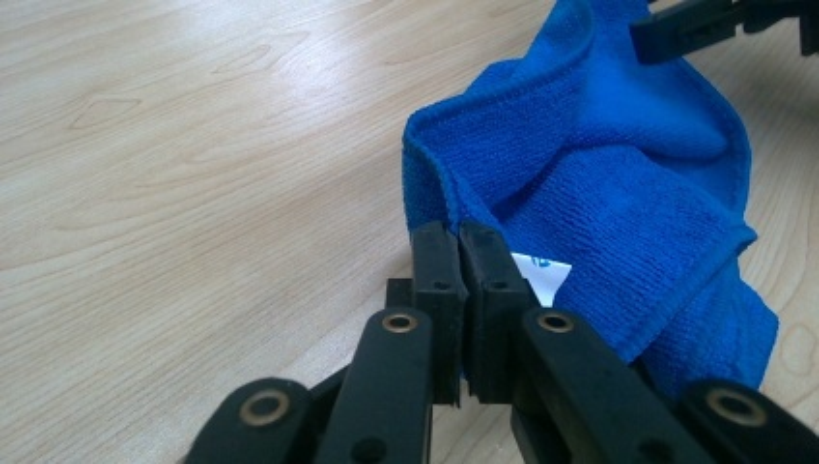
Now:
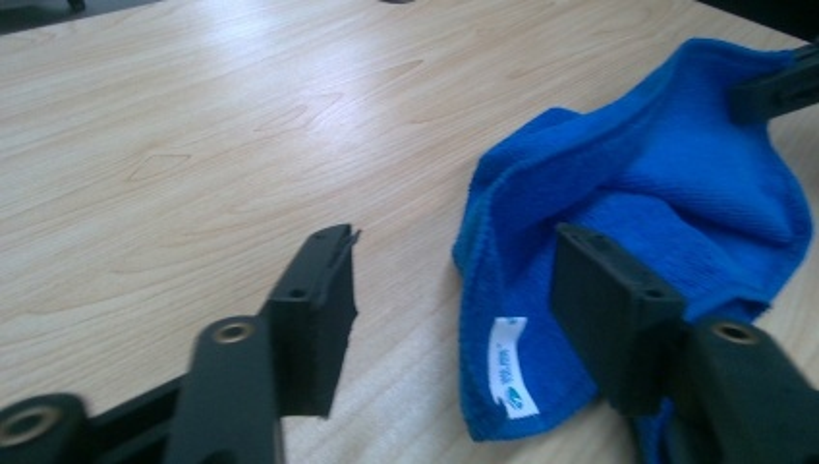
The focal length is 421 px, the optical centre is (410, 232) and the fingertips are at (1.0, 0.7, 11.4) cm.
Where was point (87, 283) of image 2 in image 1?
[28, 241]
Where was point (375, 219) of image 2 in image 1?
[346, 167]
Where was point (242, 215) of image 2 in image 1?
[200, 165]
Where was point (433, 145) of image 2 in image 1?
[408, 89]
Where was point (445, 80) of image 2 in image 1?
[421, 17]
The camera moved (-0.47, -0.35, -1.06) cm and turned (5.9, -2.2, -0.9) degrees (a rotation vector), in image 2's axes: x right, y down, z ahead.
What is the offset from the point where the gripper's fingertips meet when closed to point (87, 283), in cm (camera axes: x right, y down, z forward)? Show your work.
In image 1: (28, 241)
Lens distortion: small
Corrected for the turn = (28, 241) rotated by (-5.9, 2.2, 0.9) degrees = (54, 278)
Parallax in x = 54 - 87 = -33 px
Pixels from centre = 54 - 410 = -356 px
Depth = (focal length * move right - pixels from centre * move ahead) / parallax = (421 * (-0.47) - (-356) * (-1.06)) / (-33) = (-197.87 - 377.36) / (-33) = -575.23 / (-33) = 17.4 cm
Right of the camera: about -13.5 cm
Down from the camera: about 2.1 cm
From the fingertips = (right, down, depth) - fingertips = (-13.5, 2.1, 17.4) - (1.0, 0.7, 11.4) = (-14.5, 1.4, 6.0) cm
Is that point where the fingertips would close? no
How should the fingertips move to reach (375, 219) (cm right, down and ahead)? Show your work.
In image 1: (346, 167)
Lens distortion: small, but the shift is too small to rely on once the turn is undone
Depth by eye: about 20.4 cm
Right of the camera = (x - centre x) * depth / focal length = (375 - 410) * 20.4 / 421 = -1.7 cm
Down from the camera = (y - centre y) * depth / focal length = (219 - 232) * 20.4 / 421 = -0.6 cm
From the fingertips = (right, down, depth) - fingertips = (-1.7, -0.6, 20.4) - (1.0, 0.7, 11.4) = (-2.7, -1.3, 9.0) cm
Is that point where the fingertips would close? no
